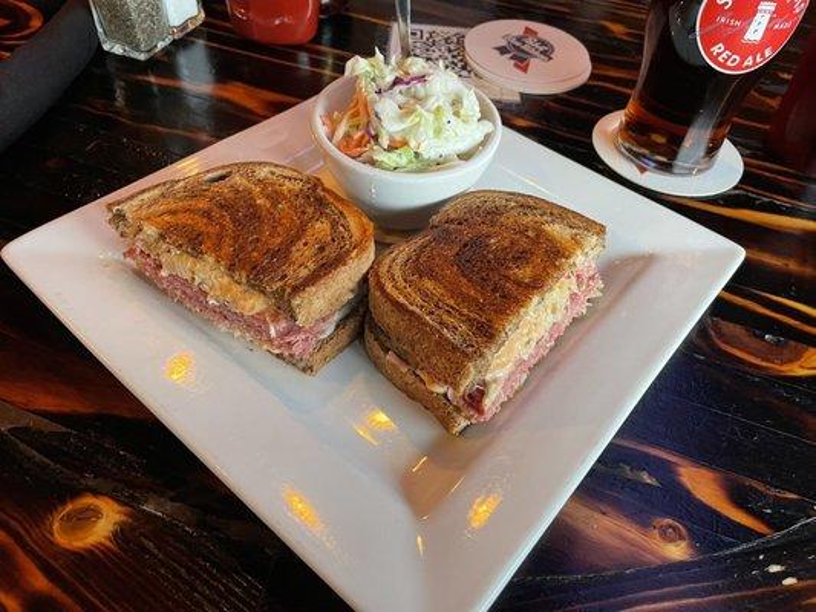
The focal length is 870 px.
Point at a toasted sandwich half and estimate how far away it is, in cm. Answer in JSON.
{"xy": [256, 254], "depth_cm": 44.1}
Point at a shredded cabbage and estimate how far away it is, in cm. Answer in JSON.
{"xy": [408, 115], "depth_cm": 46.5}
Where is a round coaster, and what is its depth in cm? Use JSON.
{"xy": [662, 181], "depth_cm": 55.5}
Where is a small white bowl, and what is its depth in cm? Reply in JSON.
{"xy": [398, 185], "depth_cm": 46.6}
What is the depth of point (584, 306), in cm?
46.7
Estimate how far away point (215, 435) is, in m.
0.387
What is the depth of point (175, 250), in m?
0.447
